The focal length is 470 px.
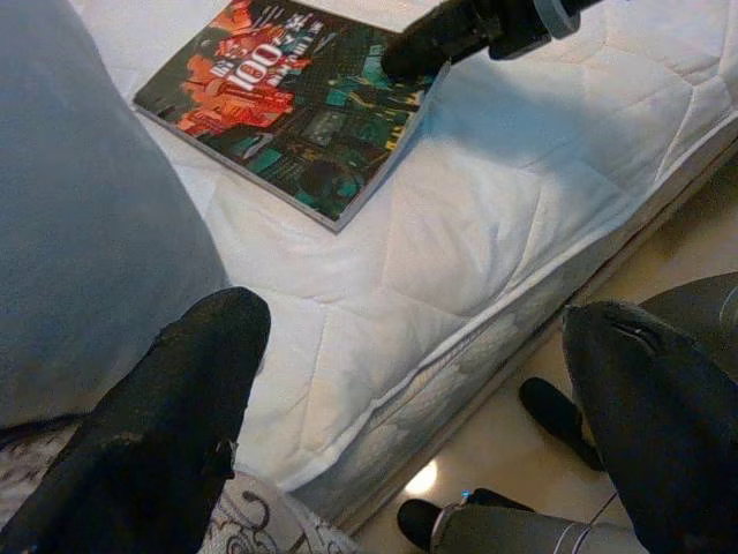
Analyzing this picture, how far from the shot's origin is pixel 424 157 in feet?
1.156

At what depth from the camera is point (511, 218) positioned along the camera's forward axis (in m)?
0.354

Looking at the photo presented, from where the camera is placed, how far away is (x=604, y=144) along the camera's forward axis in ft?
1.282

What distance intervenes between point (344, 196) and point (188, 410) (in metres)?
0.270

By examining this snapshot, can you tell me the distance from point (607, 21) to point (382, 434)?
1.354 feet

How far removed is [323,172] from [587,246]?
9.29 inches

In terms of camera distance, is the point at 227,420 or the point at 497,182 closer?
the point at 227,420

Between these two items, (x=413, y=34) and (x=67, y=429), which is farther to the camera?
(x=413, y=34)

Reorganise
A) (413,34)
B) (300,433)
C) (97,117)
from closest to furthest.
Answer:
(97,117) < (300,433) < (413,34)

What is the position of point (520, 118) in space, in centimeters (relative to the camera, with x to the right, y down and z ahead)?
(11.8, -12.7, 37.5)

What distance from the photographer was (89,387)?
19.0 cm

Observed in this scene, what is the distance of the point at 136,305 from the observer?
19.7 centimetres

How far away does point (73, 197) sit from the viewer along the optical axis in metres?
0.178

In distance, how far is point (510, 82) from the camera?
38.7 cm

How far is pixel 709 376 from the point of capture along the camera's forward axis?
0.068 metres

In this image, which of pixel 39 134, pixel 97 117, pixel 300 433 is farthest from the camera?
pixel 300 433

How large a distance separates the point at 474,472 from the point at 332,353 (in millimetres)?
596

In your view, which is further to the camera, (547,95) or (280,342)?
(547,95)

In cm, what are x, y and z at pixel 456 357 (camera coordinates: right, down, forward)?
(6.6, 6.4, 37.6)

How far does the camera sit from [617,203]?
395 millimetres

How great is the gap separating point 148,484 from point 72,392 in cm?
15.5

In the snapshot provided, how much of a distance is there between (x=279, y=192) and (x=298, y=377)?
130 mm

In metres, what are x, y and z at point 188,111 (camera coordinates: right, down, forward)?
(-0.144, -0.129, 0.365)
